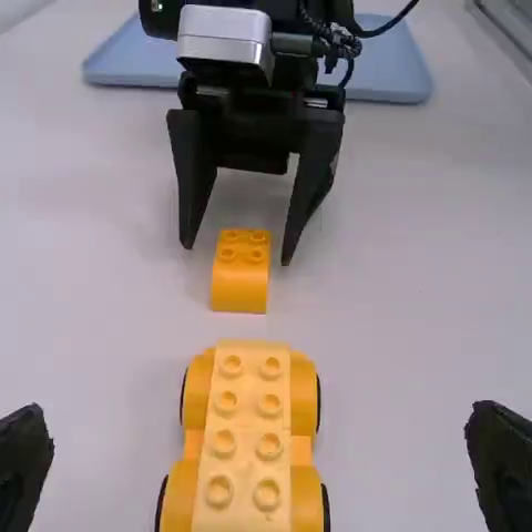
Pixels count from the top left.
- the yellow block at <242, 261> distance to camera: 9.7in.
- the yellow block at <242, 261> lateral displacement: Left by 0.4in.
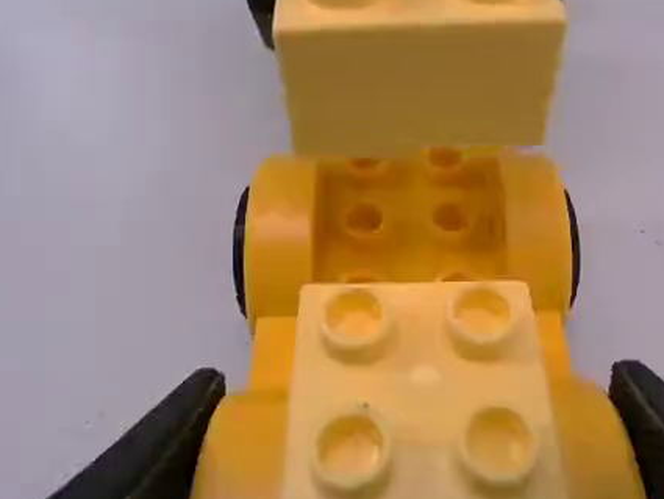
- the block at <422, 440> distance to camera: 2.8in.
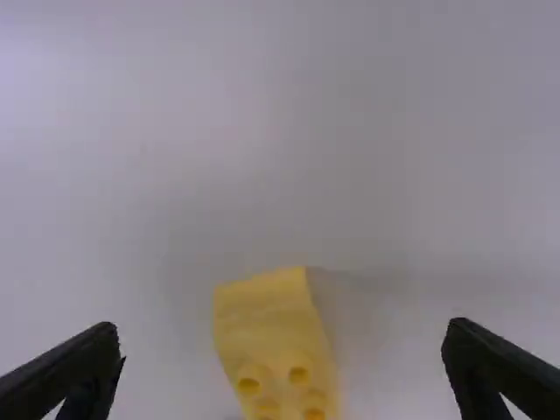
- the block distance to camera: 4.0in.
